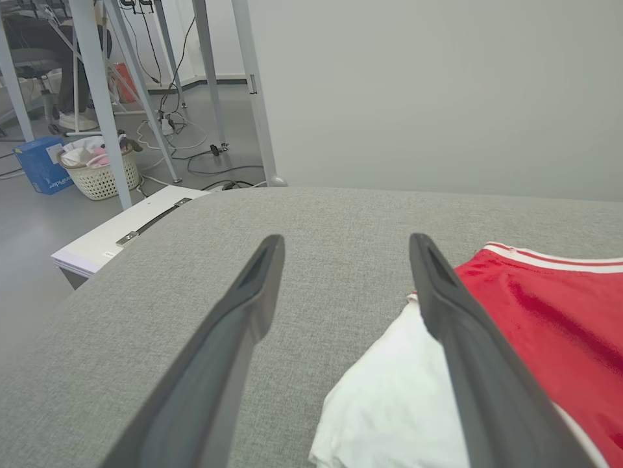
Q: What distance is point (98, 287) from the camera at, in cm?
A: 30.6cm
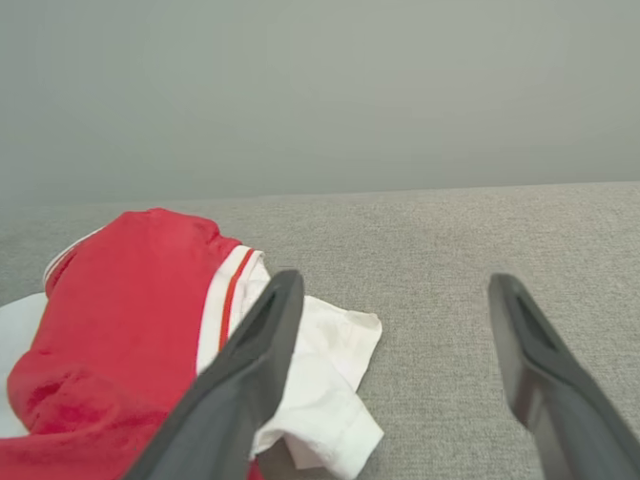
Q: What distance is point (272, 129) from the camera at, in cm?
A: 62.1cm
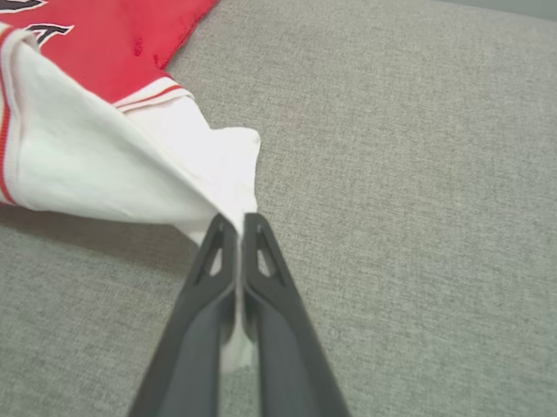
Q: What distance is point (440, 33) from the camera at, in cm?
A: 28.1cm
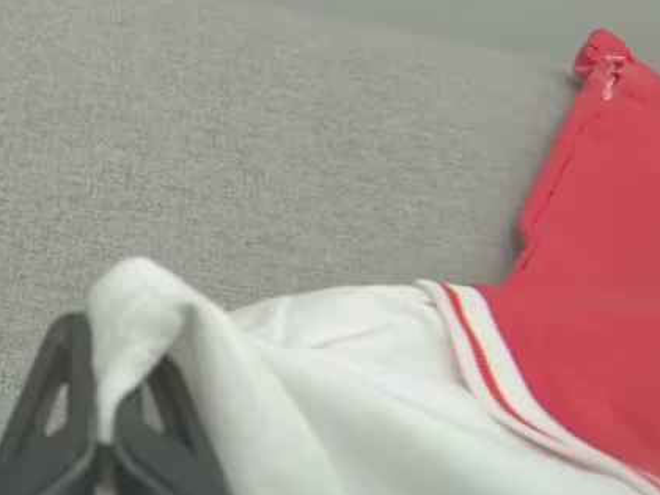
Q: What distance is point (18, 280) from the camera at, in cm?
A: 19.2cm
